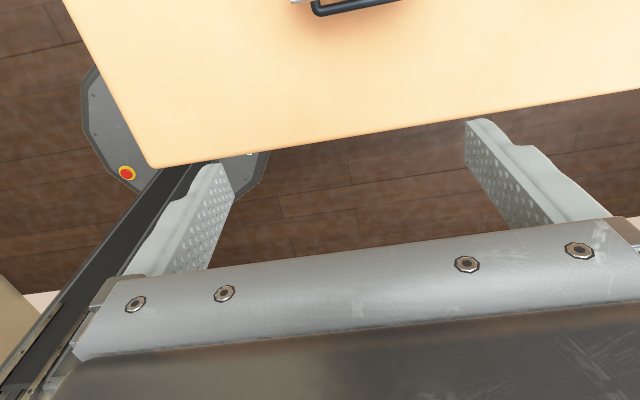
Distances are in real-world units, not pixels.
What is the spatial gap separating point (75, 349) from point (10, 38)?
143.9cm

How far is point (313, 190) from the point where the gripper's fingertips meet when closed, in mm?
1198

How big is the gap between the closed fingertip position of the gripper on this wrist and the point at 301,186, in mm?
1191

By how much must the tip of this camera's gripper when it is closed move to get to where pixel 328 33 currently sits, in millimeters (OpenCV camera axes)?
(-2, -141, 169)

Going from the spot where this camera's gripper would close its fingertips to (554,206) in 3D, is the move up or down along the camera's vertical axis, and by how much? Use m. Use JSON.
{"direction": "down", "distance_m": 0.020}

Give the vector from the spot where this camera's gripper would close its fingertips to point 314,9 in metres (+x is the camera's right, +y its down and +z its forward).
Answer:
(-0.014, -0.130, 0.108)

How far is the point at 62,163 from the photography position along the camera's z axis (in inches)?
51.51

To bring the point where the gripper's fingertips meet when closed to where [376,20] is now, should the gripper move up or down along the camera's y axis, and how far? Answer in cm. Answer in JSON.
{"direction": "up", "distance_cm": 15.0}

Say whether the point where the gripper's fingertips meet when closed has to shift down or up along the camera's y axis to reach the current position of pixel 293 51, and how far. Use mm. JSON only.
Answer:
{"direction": "up", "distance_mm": 128}

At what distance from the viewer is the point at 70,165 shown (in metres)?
1.313

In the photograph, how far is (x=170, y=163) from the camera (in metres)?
0.415

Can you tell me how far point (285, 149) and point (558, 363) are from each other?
1240 mm

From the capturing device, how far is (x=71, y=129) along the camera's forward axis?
1230mm

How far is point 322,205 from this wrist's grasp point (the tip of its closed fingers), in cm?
123.7

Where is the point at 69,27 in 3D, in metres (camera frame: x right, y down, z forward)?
(-0.752, -0.518, 1.045)

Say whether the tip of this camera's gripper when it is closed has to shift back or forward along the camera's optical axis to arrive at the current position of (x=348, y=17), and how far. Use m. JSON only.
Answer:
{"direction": "forward", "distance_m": 0.161}

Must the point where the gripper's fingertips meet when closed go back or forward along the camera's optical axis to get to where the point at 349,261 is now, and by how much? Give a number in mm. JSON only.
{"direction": "back", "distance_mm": 87}

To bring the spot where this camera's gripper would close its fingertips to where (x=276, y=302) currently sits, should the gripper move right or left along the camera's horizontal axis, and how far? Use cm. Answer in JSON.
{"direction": "left", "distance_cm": 1.9}

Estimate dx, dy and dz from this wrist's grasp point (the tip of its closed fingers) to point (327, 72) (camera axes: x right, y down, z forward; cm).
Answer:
(-0.3, -11.1, 19.0)

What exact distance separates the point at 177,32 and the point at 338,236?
1.218m
